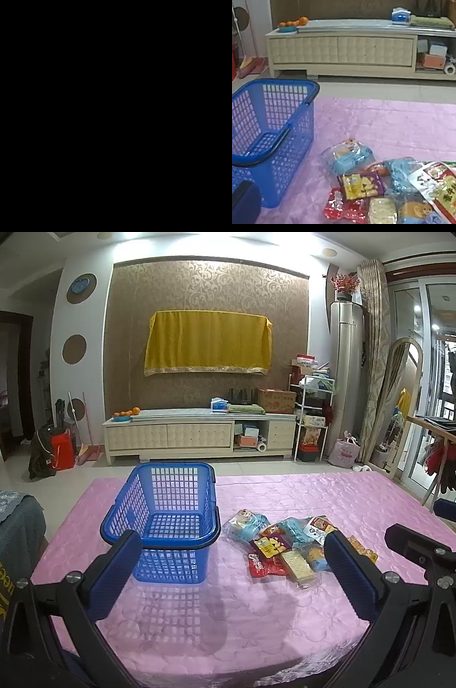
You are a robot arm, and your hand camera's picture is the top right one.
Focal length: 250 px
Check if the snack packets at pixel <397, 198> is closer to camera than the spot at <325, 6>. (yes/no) Yes.
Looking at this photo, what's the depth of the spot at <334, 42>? 170.5 cm.
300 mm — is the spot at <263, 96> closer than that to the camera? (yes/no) No.
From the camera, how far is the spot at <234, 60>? Its depth is about 200.7 cm.
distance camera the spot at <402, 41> 162.0 cm, roughly.
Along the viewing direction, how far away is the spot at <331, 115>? Its depth is about 63.8 cm.
